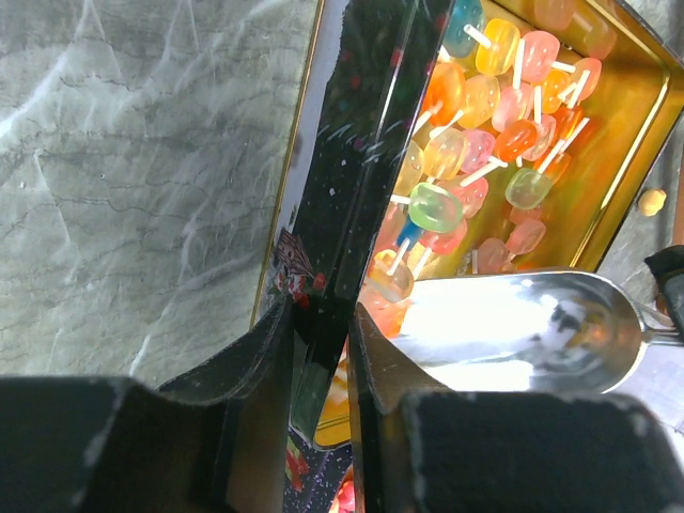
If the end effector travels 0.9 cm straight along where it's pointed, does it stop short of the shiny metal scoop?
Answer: Yes
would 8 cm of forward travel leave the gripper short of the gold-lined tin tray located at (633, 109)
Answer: Yes
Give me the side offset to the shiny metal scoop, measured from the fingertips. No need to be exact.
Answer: Close to 11 cm to the right.
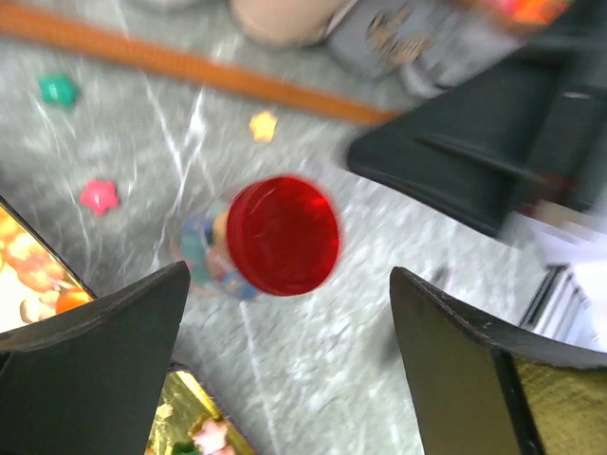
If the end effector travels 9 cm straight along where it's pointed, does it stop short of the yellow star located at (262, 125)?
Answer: Yes
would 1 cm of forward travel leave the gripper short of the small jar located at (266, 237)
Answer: Yes
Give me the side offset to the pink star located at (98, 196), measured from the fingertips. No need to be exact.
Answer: Close to 13 cm to the left.
